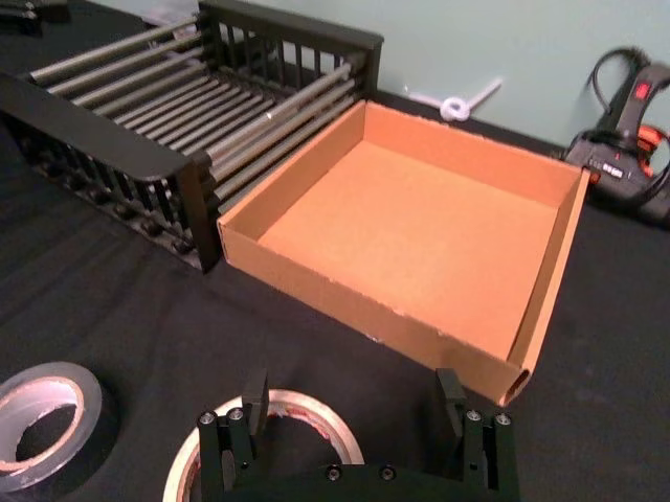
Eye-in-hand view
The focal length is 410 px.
the brown box at (314, 278) measured width: 0.199 m
farther from camera (the black box at (93, 127) vs the silver tape): the black box
depth to the brown box at (314, 278): 0.242 m
